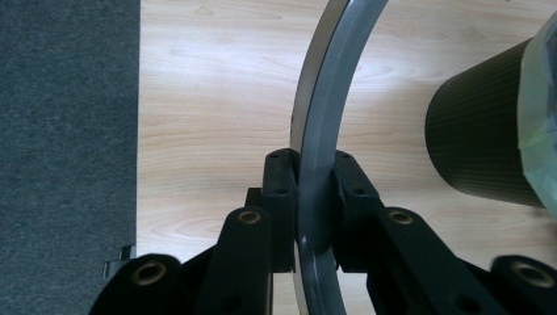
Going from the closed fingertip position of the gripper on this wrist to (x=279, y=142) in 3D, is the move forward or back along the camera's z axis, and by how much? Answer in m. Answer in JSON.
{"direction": "forward", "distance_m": 0.268}

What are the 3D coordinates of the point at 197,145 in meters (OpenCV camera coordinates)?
(-0.104, -0.017, 0.362)

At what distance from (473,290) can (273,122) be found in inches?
13.41

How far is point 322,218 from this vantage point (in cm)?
9.1

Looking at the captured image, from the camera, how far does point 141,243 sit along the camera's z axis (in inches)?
13.66

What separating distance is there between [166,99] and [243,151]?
0.117 meters

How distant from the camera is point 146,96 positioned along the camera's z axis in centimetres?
35.2

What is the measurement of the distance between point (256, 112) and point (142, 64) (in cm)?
15.3

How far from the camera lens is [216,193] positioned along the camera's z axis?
0.365 meters

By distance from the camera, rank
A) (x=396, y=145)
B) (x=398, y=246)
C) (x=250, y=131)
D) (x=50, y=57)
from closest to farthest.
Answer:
(x=398, y=246)
(x=250, y=131)
(x=396, y=145)
(x=50, y=57)

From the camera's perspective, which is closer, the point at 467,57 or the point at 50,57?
the point at 467,57

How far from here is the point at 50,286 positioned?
0.878 meters

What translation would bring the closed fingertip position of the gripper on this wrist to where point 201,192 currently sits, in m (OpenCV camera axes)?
(-0.108, 0.035, 0.248)

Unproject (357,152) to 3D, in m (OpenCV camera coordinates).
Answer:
(0.111, -0.008, 0.402)

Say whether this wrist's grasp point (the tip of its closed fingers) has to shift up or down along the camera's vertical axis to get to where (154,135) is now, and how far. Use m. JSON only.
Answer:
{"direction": "up", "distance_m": 0.036}

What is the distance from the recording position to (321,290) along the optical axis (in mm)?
88

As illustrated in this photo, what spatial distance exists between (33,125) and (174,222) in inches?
33.33

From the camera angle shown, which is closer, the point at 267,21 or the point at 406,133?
the point at 267,21

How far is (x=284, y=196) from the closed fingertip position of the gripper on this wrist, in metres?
0.038

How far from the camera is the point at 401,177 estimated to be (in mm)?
414

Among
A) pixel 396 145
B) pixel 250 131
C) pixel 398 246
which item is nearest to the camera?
pixel 398 246

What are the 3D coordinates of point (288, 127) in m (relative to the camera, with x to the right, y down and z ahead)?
(0.012, -0.041, 0.385)

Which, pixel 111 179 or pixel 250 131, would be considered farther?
pixel 111 179

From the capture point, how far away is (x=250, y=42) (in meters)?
0.378

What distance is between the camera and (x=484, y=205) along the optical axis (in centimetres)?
43.9

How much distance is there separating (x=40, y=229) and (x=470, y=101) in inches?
45.26

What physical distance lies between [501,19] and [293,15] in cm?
34.3
